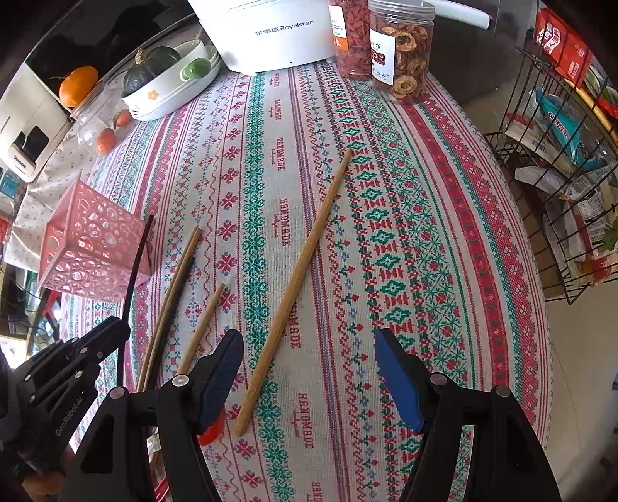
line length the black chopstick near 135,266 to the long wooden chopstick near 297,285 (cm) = 14
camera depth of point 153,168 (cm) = 23
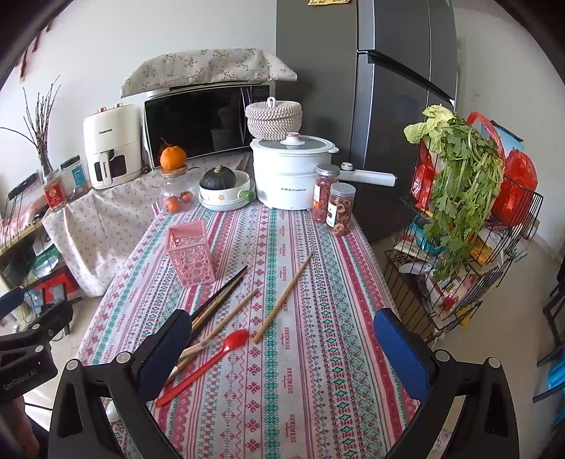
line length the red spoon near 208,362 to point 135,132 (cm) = 78
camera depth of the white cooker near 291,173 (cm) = 52
